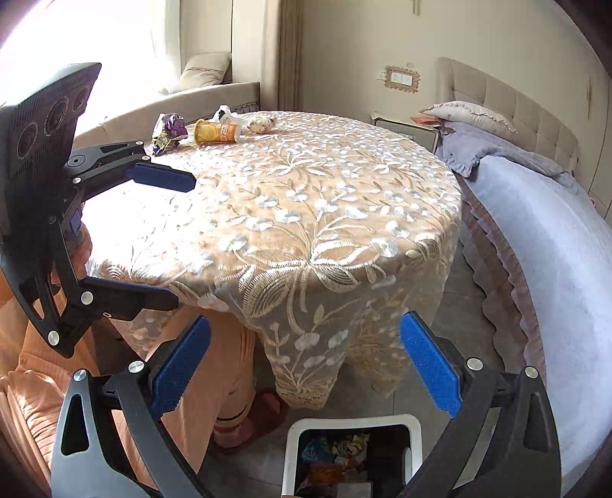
Input: How far away from the viewer does the spot at pixel (152, 397) sit, in centimeters? No need to be exact. Answer in JSON.
Output: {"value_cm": 5}
Input: How far away from the viewer does the spot at pixel (354, 335) sit, in centimeters? No need to be exact. Answer in JSON.
Output: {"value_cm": 24}
Input: How far away from the viewer does the spot at pixel (288, 356) sit, in centimeters? No need to be exact. Answer in JSON.
Output: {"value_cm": 21}
Input: How far away from the viewer does the spot at pixel (233, 376) sit, in centimeters? No need to be exact. Answer in JSON.
Output: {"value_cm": 28}
Input: How far away from the viewer does the spot at pixel (118, 236) sit, in centimeters? No need to be exact. Answer in JSON.
Output: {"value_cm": 19}
Input: How far away from the viewer does the spot at pixel (168, 123) sit, in centimeters? No need to be exact. Answer in JSON.
Output: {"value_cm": 36}
Input: How much distance lies between the spot at pixel (354, 335) and the spot at pixel (168, 123), point to point, in centimeters? No need to be exact. Answer in JSON.
Output: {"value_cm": 49}
